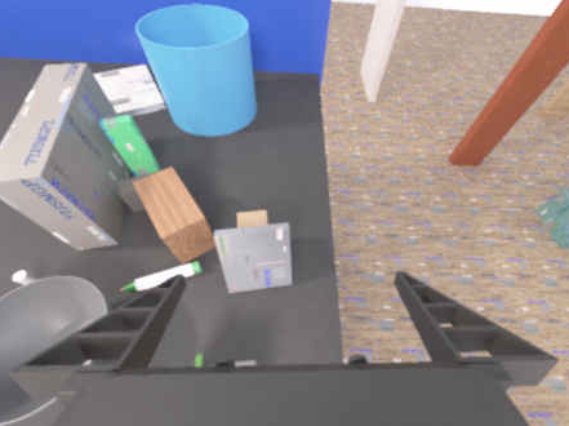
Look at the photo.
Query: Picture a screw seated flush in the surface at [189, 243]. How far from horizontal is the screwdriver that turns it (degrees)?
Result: Approximately 0°
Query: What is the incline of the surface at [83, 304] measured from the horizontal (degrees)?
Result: Approximately 52°
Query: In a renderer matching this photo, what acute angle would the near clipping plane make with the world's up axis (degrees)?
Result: Approximately 53°
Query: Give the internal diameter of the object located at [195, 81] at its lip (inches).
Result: Approximately 8 in
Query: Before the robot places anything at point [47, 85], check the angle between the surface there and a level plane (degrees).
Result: Approximately 0°
